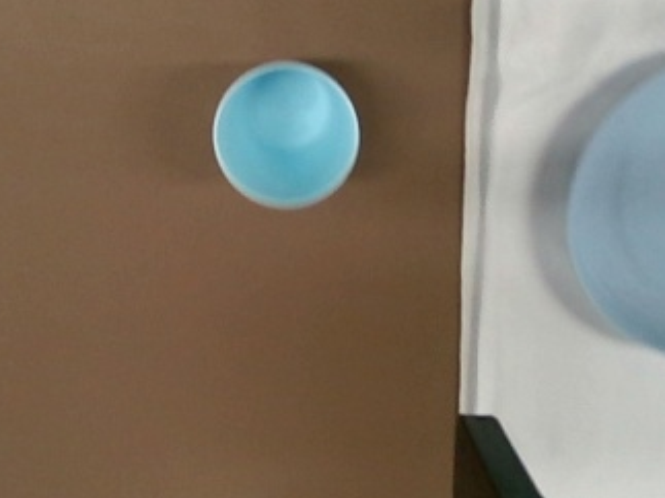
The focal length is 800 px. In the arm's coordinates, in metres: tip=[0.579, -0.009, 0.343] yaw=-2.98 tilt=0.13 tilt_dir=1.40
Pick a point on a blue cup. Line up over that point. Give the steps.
Blue cup: at (285, 124)
Where the gripper would land: (275, 150)
Error right in the picture: about 0.006 m
Error up in the picture: about 0.015 m
Picture right, in the arm's axes = (cos(yaw), sin(yaw)) = (cos(-2.98), sin(-2.98)) = (-0.987, -0.161)
Picture up, in the arm's axes = (-sin(yaw), cos(yaw)) = (0.161, -0.987)
Move = error right * picture right + error up * picture up = 0.006 * (-0.987, -0.161) + 0.015 * (0.161, -0.987) = (-0.004, -0.016) m
Goal = tip + move = (0.579, -0.009) + (-0.004, -0.016) = (0.575, -0.025) m
Distance to move = sqrt((-0.004)^2 + (-0.016)^2) = 0.016 m
Lined up before the move (within 0.02 m)? 0.016 < 0.02, so yes
